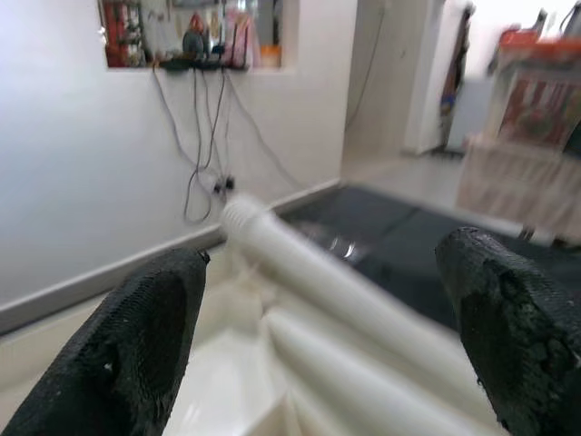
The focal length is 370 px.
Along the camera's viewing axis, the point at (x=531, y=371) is 6.5cm out.
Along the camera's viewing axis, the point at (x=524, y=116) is 105.1cm out.
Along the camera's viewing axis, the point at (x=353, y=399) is 21.8cm out.
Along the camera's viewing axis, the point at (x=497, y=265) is 7.5cm out.
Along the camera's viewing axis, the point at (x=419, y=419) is 20.6cm out.
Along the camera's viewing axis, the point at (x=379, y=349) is 25.7cm out.
